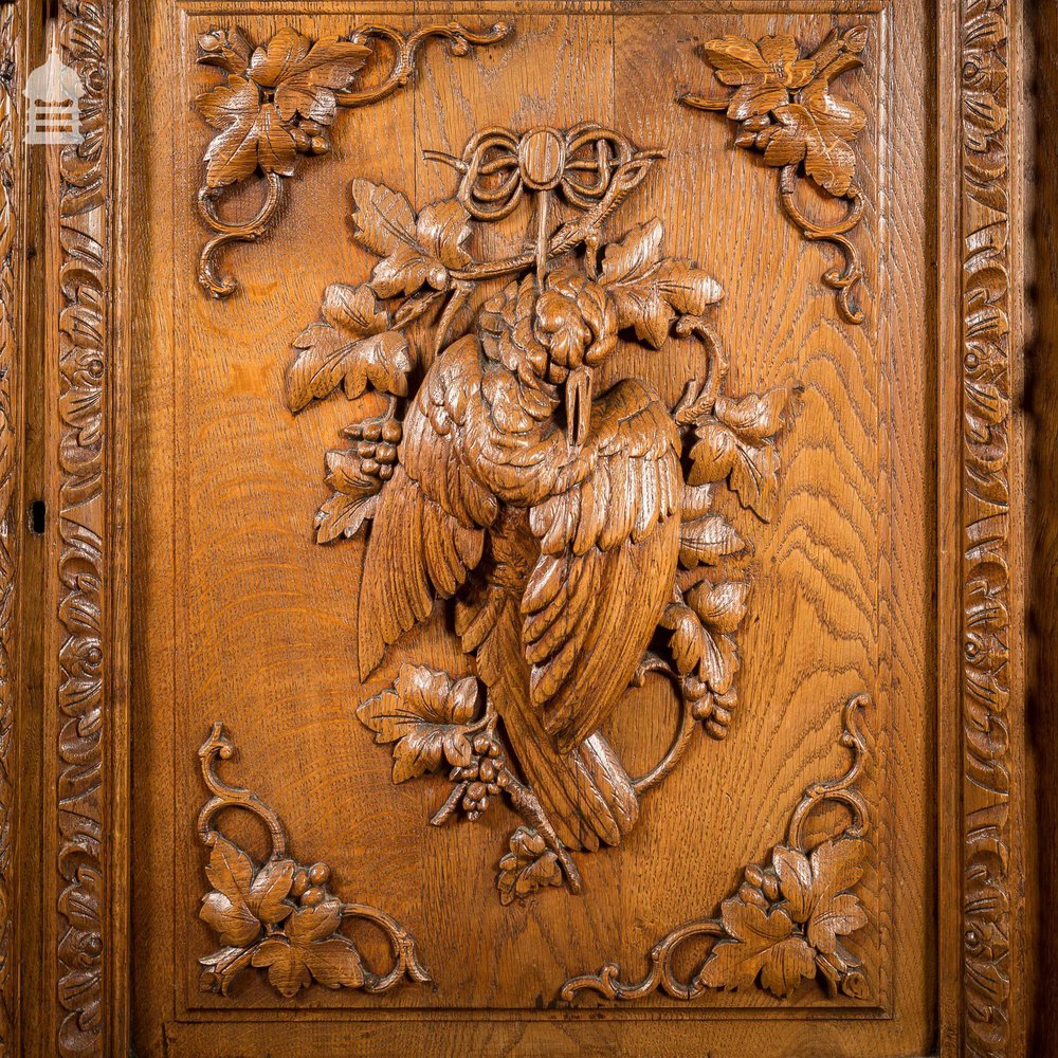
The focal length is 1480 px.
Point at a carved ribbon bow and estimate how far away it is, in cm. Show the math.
Location: (539, 166)
Opposite edges: (429, 158), (657, 151)
Apparent size = √((657 − 429)² + (158 − 151)²) = 228 px
Real size ≈ 12.5 cm
Distance = focal length × real size ÷ apparent size = 1480 × 12.5 ÷ 228 = 81.1 cm
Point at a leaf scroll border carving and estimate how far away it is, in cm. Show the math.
Location: (290, 111)
Opposite edges: (199, 194), (504, 22)
Apparent size = √((504 − 199)² + (194 − 22)²) = 350 px
Real size ≈ 19.0 cm
Distance = focal length × real size ÷ apparent size = 1480 × 19.0 ÷ 350 = 80.3 cm
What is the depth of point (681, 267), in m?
0.805
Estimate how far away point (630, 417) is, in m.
0.781
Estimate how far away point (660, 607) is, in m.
0.781
